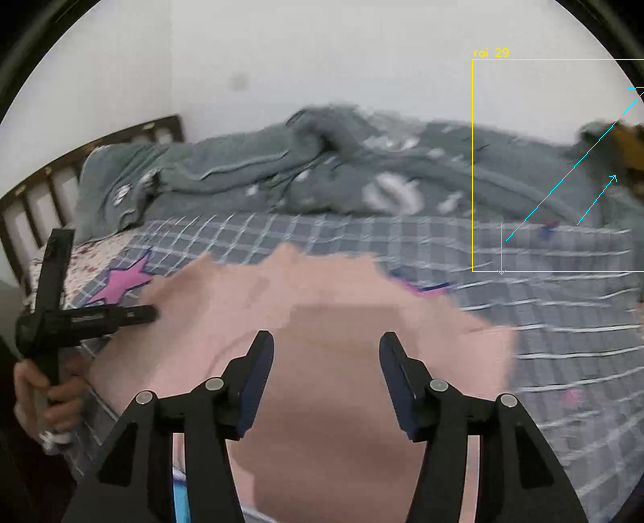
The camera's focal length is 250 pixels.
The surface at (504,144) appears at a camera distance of 37.3 centimetres.
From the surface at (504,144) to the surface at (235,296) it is 58.0 centimetres.
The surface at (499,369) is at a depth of 16.4 centimetres.
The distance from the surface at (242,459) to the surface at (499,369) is 21.3 centimetres.
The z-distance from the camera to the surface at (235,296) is 27.0 centimetres.
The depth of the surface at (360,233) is 36.1 centimetres.
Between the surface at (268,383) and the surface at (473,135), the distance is 57.3 centimetres.
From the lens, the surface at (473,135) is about 40.4 centimetres away.
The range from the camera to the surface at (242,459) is 12.8 centimetres.
